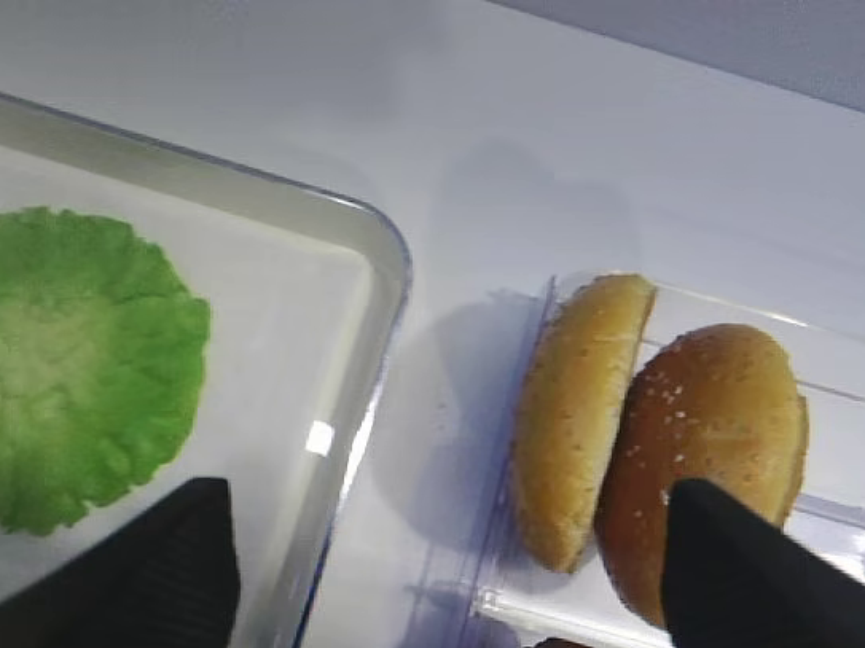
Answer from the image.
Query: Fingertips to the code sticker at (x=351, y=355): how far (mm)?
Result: code sticker not visible
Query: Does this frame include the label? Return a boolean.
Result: false
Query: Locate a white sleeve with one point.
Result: not in this picture
